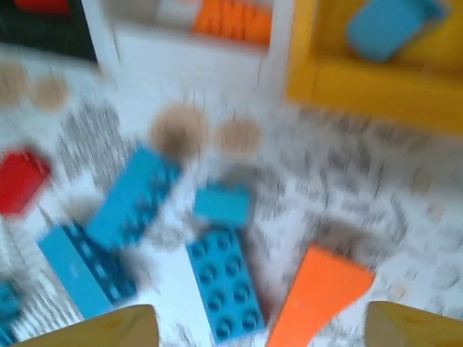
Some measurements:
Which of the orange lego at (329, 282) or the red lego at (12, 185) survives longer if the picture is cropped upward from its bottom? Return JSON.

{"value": "the red lego"}

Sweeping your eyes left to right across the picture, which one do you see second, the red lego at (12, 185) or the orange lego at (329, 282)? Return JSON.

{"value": "the orange lego"}

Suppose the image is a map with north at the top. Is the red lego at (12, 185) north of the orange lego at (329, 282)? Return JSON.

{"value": "yes"}

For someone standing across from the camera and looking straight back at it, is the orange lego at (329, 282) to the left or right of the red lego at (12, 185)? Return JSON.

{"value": "left"}

